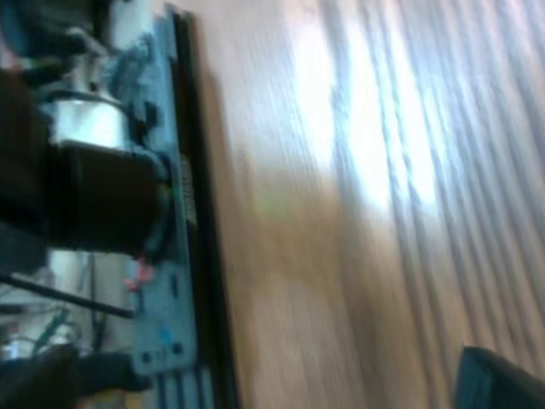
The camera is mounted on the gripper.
What is the distance between the camera and the spot at (242, 178), in inches?
11.0

Is the spot at (304, 42) less than 25 in away from where the picture was taken? Write 1 for yes and 0 for no.
1

Give me the range from the camera to the spot at (46, 247). (in inches)
8.7

Looking at this photo, what's the depth of the spot at (281, 207), in inches?
9.8

Checking: how far is the spot at (246, 383) from my camera right now, in inches?
10.0

